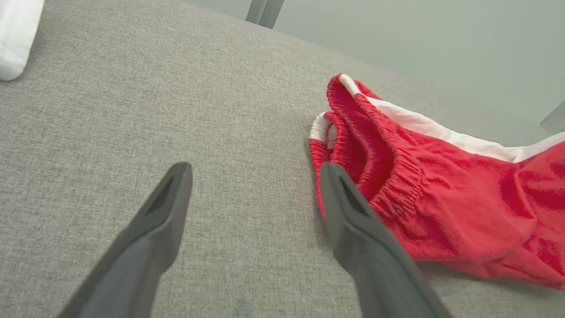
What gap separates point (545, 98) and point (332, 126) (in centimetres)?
113.1

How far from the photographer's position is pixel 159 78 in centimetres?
22.7

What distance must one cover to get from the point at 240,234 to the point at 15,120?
0.442 feet

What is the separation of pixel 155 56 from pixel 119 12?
0.075 metres

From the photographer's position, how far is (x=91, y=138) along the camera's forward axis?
0.169 m

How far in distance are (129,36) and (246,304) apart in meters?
0.223

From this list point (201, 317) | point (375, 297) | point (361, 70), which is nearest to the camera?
point (375, 297)

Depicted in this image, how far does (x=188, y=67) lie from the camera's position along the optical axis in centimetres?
25.1

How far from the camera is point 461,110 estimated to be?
0.449 m

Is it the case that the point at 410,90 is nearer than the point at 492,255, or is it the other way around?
the point at 492,255

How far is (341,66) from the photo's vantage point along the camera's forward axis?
15.31 inches

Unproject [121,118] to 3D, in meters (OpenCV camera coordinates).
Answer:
(-0.097, -0.025, 0.187)

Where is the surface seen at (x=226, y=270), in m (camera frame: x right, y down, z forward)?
(-0.027, 0.054, 0.155)

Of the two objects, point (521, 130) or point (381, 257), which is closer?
point (381, 257)

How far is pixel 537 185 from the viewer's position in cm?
26.9

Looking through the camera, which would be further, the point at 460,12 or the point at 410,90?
the point at 460,12

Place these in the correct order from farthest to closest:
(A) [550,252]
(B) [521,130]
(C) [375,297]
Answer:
(B) [521,130], (A) [550,252], (C) [375,297]

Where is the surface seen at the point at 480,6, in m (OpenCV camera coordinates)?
(0.470, -0.363, 0.801)

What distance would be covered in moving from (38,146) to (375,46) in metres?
0.800

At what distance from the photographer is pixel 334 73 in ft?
1.186

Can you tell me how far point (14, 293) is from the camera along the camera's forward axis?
112mm

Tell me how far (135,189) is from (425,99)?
1.217 feet

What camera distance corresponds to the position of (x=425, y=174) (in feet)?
0.641
